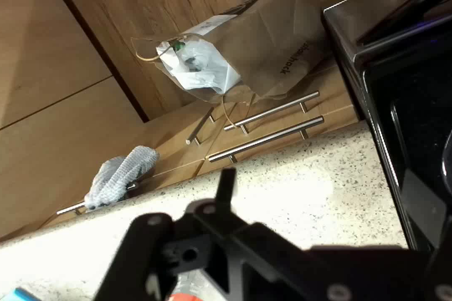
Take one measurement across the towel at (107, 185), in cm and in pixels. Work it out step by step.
Actual size: about 16.2 cm
Endpoints: (87, 208), (145, 146)
Apparent size = sqrt((145 - 87)^2 + (208 - 146)^2) = 85 px
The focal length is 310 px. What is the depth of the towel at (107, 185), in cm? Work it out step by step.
Distance from the camera = focal length * actual size / apparent size = 310 * 16.2 / 85 = 59.1 cm
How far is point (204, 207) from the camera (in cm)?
11.5
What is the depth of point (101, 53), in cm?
118.6
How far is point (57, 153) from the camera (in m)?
0.87
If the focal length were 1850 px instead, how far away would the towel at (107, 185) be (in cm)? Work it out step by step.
Distance from the camera = focal length * actual size / apparent size = 1850 * 16.2 / 85 = 352.6 cm
